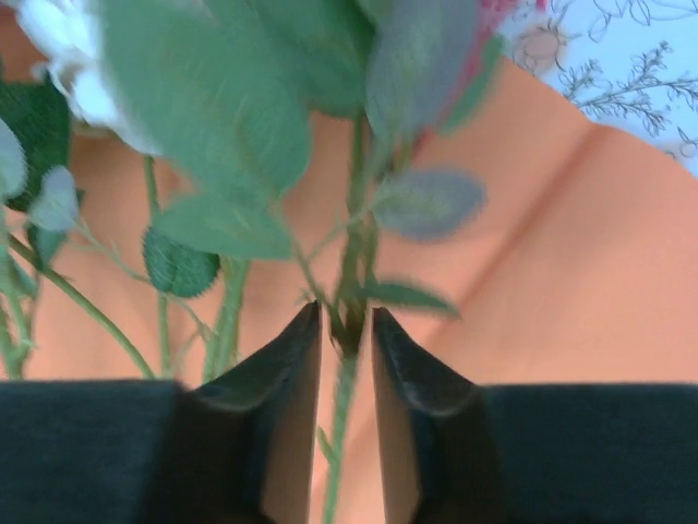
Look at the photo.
(1) Would lining up on the thin green rose stem @ (15, 245) mean heading right? Answer yes or no.
Solution: no
(2) Would lining up on the white bloom @ (61, 27) mean heading right? Answer yes or no.
Solution: no
(3) how far ahead along the gripper direction is the white bloom @ (61, 27)
Solution: 6.8 centimeters
